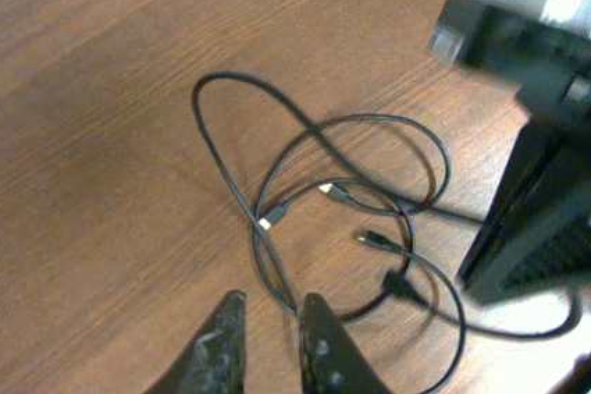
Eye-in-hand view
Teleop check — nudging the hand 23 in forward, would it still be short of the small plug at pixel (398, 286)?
no
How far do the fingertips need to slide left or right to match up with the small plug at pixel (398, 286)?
right: 4.6 in
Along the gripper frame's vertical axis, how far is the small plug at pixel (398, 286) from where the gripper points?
down: 9.8 in
